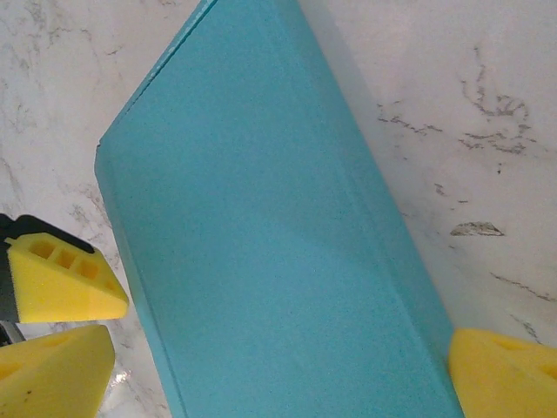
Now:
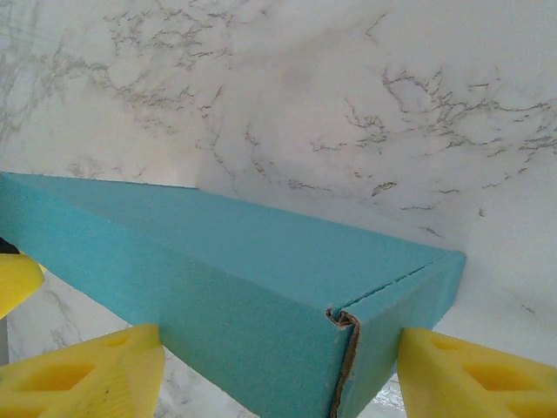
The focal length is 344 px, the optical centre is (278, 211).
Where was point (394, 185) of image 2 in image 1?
[499, 234]
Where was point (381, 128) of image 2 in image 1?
[522, 129]
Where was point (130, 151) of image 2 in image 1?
[106, 14]
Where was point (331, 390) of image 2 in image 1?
moved
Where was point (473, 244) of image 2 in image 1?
out of view
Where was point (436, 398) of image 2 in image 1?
on the gripper
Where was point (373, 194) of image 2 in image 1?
[455, 233]
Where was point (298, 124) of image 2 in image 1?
[367, 64]
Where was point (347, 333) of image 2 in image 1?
moved
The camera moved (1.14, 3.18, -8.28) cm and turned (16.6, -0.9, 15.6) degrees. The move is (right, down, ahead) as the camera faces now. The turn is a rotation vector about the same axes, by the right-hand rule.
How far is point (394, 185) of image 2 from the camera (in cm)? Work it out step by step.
Match in image 1: (499, 234)
Lens distortion: small
With the camera's turn undone = (499, 234) rotated by (-16.6, 0.9, -15.6) degrees = (527, 272)
Parallax in x = 527 - 394 = 133 px
Pixels from centre = 527 - 278 = 249 px
Depth = (focal length · move right - pixels from centre · move ahead) / parallax = (344 · 1.14 - 249 · (-8.28)) / 133 = (392.16 - (-2061.72)) / 133 = 2453.88 / 133 = 18.5 cm
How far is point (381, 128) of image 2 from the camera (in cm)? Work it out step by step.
Match in image 1: (522, 129)
Lens distortion: small
With the camera's turn undone = (522, 129) rotated by (-16.6, 0.9, -15.6) degrees = (501, 168)
Parallax in x = 501 - 381 = 120 px
Pixels from centre = 501 - 278 = 223 px
Depth = (focal length · move right - pixels from centre · move ahead) / parallax = (344 · 1.14 - 223 · (-8.28)) / 120 = (392.16 - (-1846.44)) / 120 = 2238.6 / 120 = 18.7 cm
